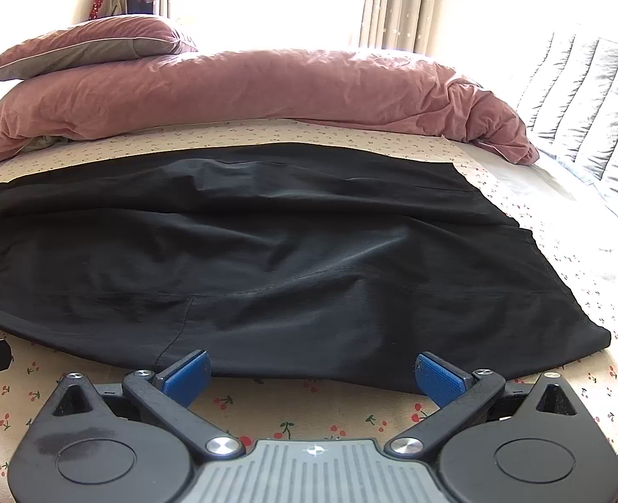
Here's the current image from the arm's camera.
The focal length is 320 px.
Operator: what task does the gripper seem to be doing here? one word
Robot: Folding
Operator: In terms of distance from the camera, by what margin does point 401,266 exceed point 329,326 in inches?
Robot: Approximately 3.1 inches
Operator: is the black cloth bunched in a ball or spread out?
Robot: It's spread out over the bed, with some wrinkles.
Operator: Can you estimate how far point 329,326 is from the spot located at 293,268 in inches?
Robot: Approximately 3.6 inches
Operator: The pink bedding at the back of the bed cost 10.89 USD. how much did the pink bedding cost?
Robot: The pink bedding cost 10.89 USD.
Operator: How far does the camera sit from point 224,203 in inches?
Robot: Approximately 13.1 inches
Operator: The spot located at 293,268 vs point 128,76: is the first one nearer the camera? (Y/N)
Robot: Y
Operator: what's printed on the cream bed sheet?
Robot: It has a small print of red cherry-like or floral motifs with green bits.
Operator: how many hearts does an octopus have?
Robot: An octopus has three hearts.
